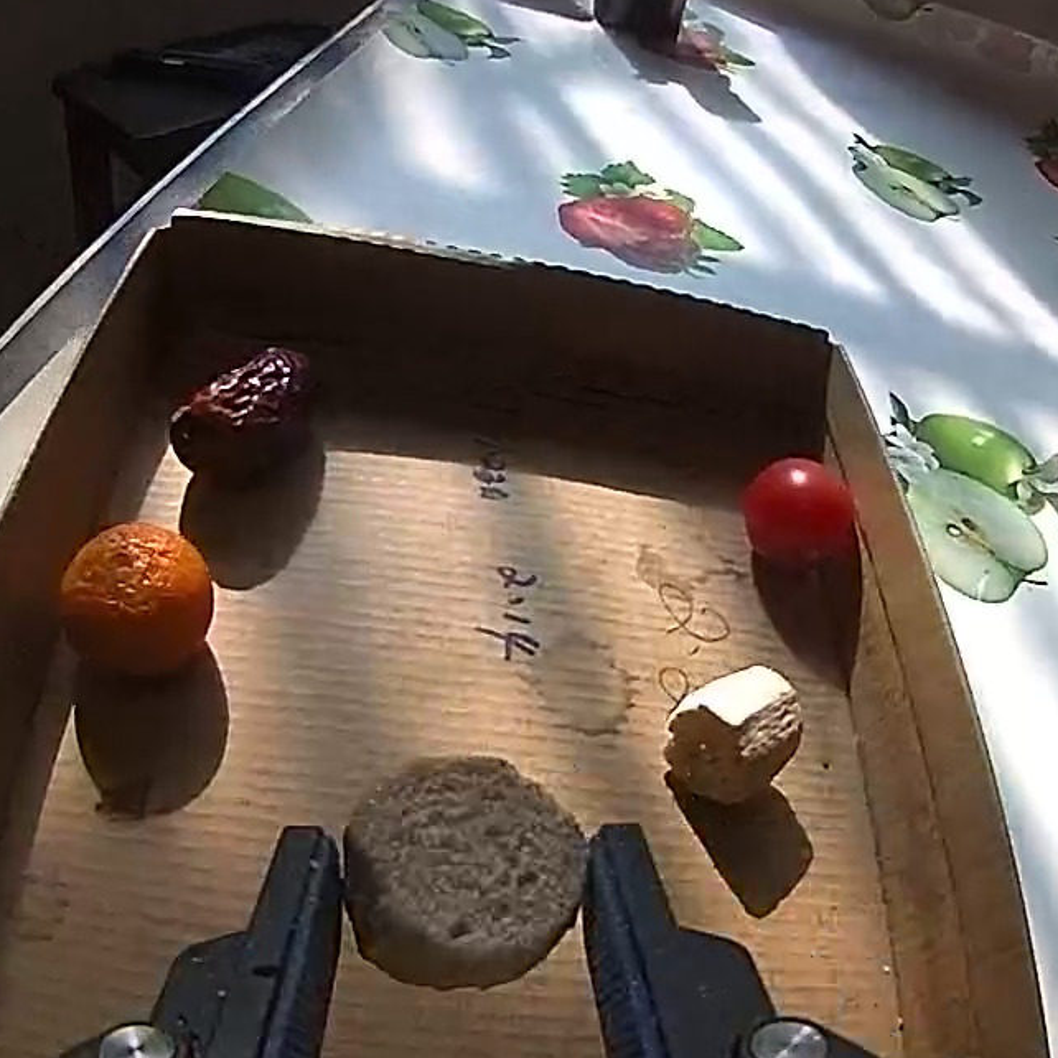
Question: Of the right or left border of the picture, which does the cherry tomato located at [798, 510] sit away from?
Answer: left

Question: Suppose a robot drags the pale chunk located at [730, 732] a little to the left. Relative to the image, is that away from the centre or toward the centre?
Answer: toward the centre

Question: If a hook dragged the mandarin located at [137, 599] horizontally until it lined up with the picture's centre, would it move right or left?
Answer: right

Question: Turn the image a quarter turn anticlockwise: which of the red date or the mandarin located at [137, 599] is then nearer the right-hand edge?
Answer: the mandarin

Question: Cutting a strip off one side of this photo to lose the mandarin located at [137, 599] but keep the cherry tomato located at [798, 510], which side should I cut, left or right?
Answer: left

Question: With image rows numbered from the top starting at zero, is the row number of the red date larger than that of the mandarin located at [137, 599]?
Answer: no

